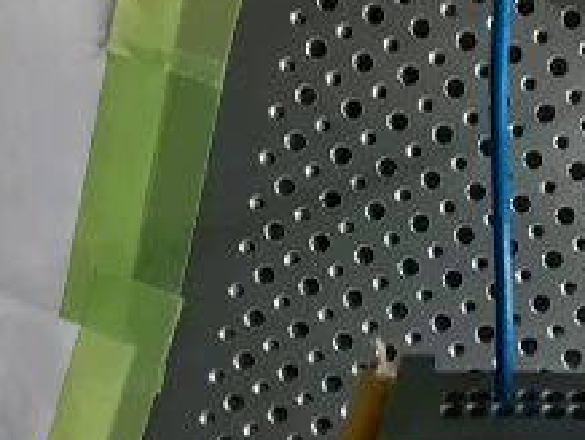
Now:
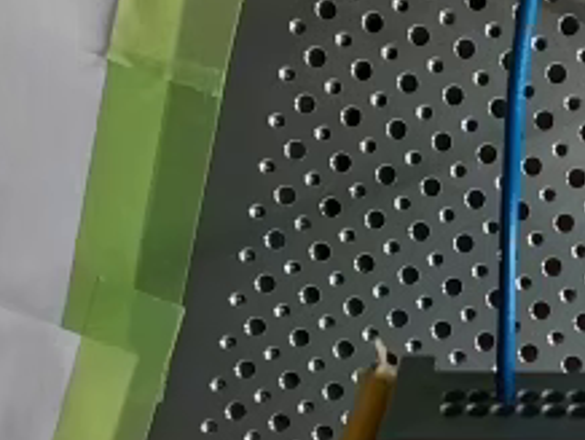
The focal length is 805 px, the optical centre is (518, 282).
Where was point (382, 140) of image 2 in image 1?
[382, 133]
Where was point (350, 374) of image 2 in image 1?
[349, 366]
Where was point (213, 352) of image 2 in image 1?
[212, 344]
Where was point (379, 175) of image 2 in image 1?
[380, 168]
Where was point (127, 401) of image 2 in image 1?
[125, 392]
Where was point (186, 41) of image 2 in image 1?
[186, 31]
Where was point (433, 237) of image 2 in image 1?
[433, 229]
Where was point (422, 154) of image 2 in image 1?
[423, 146]
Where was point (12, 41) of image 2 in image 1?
[11, 30]
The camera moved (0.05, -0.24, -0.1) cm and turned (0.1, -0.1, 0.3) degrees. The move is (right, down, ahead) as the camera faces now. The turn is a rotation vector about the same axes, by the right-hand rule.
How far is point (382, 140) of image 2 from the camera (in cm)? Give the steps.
In image 1: (382, 133)
Lens distortion: small
With the camera's turn undone = (382, 133) rotated by (-0.1, 0.1, -0.3) degrees = (383, 135)
Parallax in y = 135 − 140 = -5 px, too small to triangulate
Depth ≈ 34.7 cm
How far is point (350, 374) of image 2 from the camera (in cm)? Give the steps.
In image 1: (349, 366)
Lens distortion: small
With the camera's turn undone = (349, 366) rotated by (-0.1, 0.1, -0.3) degrees = (351, 368)
Parallax in y = 368 − 374 = -6 px, too small to triangulate
Depth ≈ 36.1 cm
